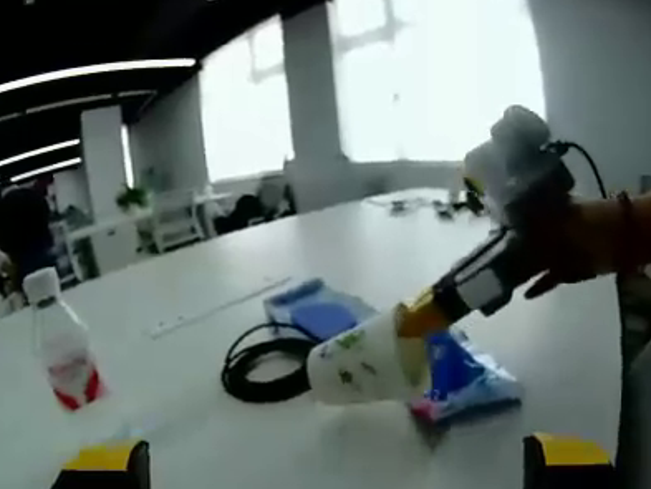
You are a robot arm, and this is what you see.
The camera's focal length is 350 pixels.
Which side of the bottle @ [62, 337] would you tap to send it toward the middle of the picture, right or left?
A. left
B. right
Answer: A. left
If this photo were rotated 90 degrees clockwise, would the bottle @ [62, 337] end up above or below the white paper cup?
A. below
B. above
Answer: B. above
